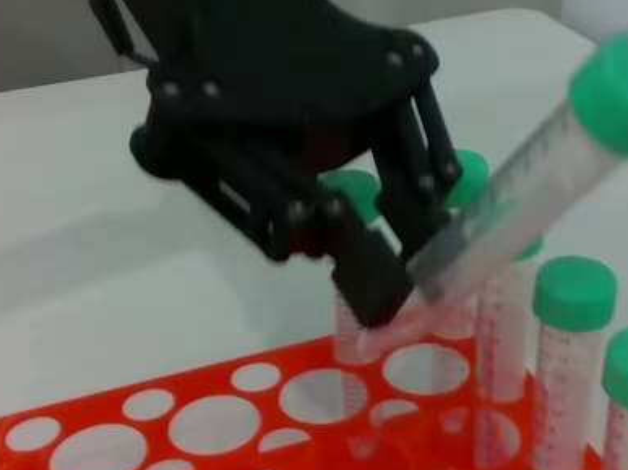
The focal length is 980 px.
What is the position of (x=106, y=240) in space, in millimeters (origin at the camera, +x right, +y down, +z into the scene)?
(-113, 3, 540)

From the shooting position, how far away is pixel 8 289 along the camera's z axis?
19.82 inches

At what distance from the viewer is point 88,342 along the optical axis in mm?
461

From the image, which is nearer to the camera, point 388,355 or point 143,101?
point 388,355

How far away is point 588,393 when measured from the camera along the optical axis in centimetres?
27.1

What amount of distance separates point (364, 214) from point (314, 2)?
67 millimetres

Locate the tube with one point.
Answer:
(529, 182)

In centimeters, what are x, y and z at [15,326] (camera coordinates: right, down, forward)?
(-14.2, 4.4, 47.5)

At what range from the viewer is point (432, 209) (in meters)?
0.283

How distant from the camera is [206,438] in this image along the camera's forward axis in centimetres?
38.6

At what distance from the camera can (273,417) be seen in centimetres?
31.3

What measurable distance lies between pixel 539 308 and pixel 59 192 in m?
0.396

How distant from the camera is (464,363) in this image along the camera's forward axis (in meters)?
0.333

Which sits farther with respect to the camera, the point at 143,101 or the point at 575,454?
the point at 143,101

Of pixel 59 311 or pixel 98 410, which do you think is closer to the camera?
pixel 98 410

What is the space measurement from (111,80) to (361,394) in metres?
0.471

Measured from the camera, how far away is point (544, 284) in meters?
0.255

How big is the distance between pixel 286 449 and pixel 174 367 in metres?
0.147
